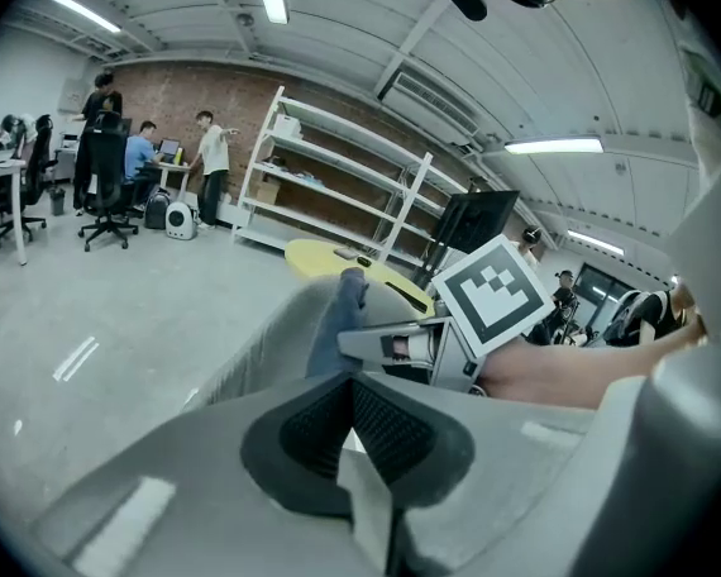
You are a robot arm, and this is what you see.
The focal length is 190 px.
The range from the camera to the spot at [456, 279] is 13.0 cm.
Measured from the camera, the farther of the spot at [500, 148] and the spot at [348, 275] is the spot at [500, 148].
The estimated depth of the spot at [490, 261] from the camera is 12.1 cm.
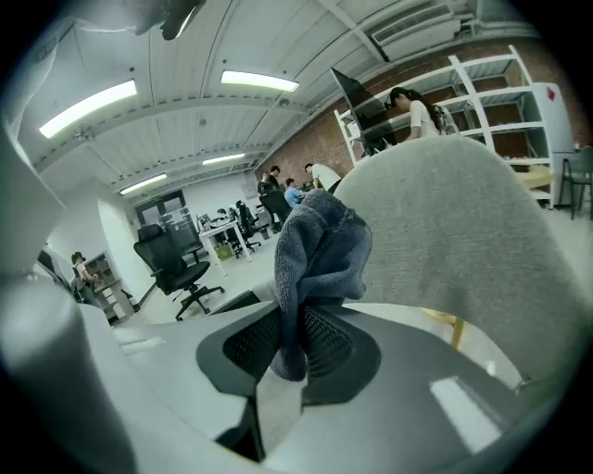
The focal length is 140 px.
The range from the camera to the spot at [166, 181] is 336.6 cm.
Measured from the camera, the farther of the spot at [322, 146] and the spot at [251, 141] is the spot at [251, 141].
The estimated depth of the spot at [284, 354] from the camera is 9.3 cm.
